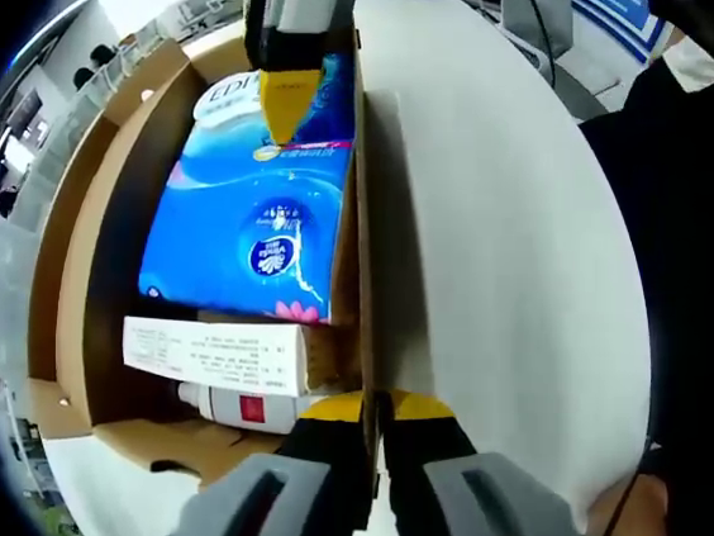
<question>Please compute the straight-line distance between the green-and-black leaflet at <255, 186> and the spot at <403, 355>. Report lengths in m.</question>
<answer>not found</answer>
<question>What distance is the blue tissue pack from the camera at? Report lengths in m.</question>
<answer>roughly 0.116 m</answer>
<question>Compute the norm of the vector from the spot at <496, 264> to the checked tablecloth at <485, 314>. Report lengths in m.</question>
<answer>checked tablecloth not found</answer>
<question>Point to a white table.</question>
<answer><491, 221></answer>
